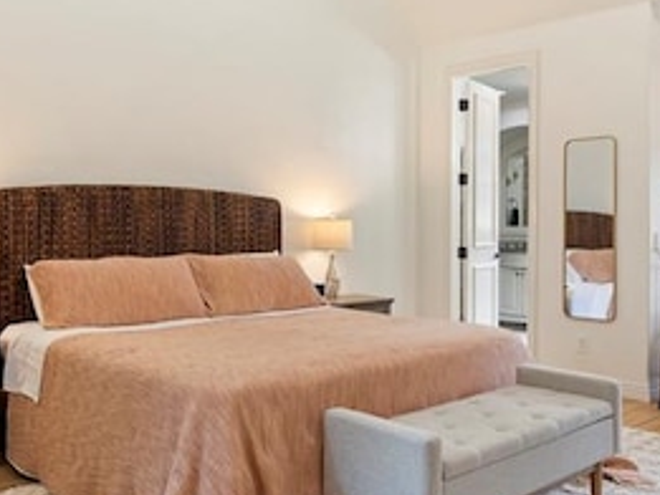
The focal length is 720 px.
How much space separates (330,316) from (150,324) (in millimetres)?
948

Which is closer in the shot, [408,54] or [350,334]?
[350,334]

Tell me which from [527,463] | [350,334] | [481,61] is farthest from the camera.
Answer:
[481,61]

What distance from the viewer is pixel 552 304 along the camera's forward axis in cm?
523

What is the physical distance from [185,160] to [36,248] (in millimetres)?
1138

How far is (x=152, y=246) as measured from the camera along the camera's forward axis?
424 cm

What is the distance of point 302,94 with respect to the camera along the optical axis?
5.19 meters

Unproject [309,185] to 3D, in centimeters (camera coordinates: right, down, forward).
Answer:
(-16, -46, 527)

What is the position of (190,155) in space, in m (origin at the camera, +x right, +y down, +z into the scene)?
(-0.90, -0.60, 4.53)

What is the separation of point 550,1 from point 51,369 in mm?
4055

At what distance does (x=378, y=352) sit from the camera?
2812 millimetres

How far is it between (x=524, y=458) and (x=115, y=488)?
4.80ft

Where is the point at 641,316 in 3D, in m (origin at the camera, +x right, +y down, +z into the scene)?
(2.00, 0.44, 4.78)

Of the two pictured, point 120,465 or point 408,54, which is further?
point 408,54

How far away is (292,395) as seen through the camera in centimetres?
240

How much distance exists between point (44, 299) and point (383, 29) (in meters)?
3.59

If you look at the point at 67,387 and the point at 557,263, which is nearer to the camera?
the point at 67,387

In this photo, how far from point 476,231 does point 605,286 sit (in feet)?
4.76

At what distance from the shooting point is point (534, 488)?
2.60m

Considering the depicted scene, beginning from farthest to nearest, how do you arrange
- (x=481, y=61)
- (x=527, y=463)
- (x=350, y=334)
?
1. (x=481, y=61)
2. (x=350, y=334)
3. (x=527, y=463)

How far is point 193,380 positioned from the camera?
2357 millimetres

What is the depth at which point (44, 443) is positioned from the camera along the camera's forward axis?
302 centimetres

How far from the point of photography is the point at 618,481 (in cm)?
326
